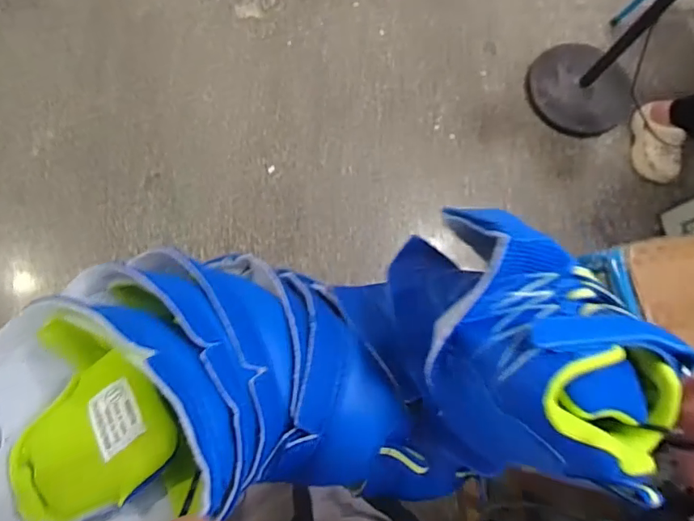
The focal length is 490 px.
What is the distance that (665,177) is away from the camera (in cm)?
163.4

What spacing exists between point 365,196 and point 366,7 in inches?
28.31

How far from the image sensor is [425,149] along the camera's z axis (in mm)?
1608

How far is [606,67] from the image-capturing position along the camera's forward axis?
165.2 centimetres

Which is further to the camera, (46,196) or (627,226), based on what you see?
(627,226)

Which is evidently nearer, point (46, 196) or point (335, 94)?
point (46, 196)

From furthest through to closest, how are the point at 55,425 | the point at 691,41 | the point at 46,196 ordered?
the point at 691,41
the point at 46,196
the point at 55,425

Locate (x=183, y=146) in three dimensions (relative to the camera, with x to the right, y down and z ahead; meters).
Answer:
(-0.511, -0.351, 1.479)

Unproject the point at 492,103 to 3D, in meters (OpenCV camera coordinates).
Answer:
(0.459, -0.508, 1.689)

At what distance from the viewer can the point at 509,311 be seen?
24.1 cm

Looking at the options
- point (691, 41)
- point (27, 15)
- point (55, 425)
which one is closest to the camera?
point (55, 425)

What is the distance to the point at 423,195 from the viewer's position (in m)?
1.57

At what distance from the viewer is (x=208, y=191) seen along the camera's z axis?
57.64 inches

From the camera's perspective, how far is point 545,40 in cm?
180.1

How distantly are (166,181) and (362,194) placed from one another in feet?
1.98

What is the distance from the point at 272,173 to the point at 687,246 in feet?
3.36

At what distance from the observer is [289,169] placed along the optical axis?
152.1 cm

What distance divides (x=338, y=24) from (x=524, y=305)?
1.70 m

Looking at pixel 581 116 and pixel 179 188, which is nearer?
pixel 179 188

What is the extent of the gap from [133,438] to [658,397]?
0.25 meters

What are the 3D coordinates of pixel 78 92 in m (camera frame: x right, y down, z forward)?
(-0.847, -0.528, 1.465)

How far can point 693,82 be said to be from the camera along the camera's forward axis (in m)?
2.01

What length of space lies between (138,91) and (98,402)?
1496 mm
